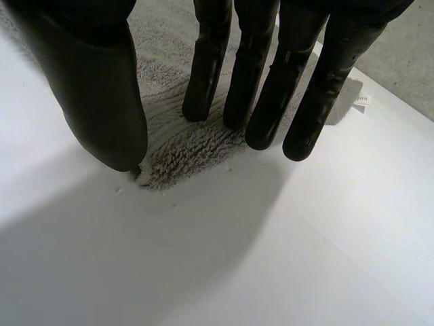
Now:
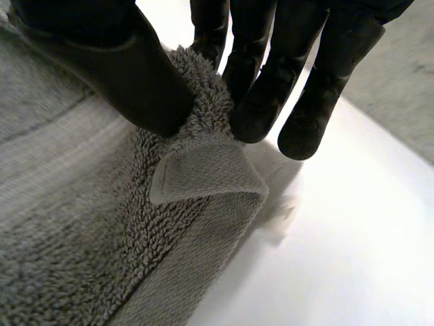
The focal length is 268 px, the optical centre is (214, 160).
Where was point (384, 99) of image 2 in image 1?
[408, 77]
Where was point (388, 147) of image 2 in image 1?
[418, 119]
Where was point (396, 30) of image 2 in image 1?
[422, 13]
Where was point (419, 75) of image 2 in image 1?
out of view
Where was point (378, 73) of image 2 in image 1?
[403, 53]
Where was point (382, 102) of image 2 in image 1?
[406, 80]
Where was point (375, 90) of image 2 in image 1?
[400, 70]
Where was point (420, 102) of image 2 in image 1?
out of view
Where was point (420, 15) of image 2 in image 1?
out of view
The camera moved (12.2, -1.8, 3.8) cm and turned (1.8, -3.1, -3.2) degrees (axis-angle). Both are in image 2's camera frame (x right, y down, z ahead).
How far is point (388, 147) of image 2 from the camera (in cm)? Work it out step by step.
Match in image 1: (418, 119)
Lens distortion: small
Without the rotation = (418, 119) rotated by (-1.8, 3.1, 3.2) degrees = (443, 138)
Parallax in x = 443 - 388 = 55 px
Pixels from centre = 443 - 214 = 229 px
Depth = (focal length · move right - pixels from centre · move ahead) / parallax = (268 · 12.2 - 229 · 3.8) / 55 = (3269.6 - 870.2) / 55 = 2399.4 / 55 = 43.6 cm
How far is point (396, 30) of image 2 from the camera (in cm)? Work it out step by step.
Match in image 1: (422, 13)
Lens distortion: small
Without the rotation = (422, 13) rotated by (-1.8, 3.1, 3.2) degrees = (451, 30)
Parallax in x = 451 - 396 = 55 px
Pixels from centre = 451 - 214 = 237 px
Depth = (focal length · move right - pixels from centre · move ahead) / parallax = (268 · 12.2 - 237 · 3.8) / 55 = (3269.6 - 900.6) / 55 = 2369 / 55 = 43.1 cm
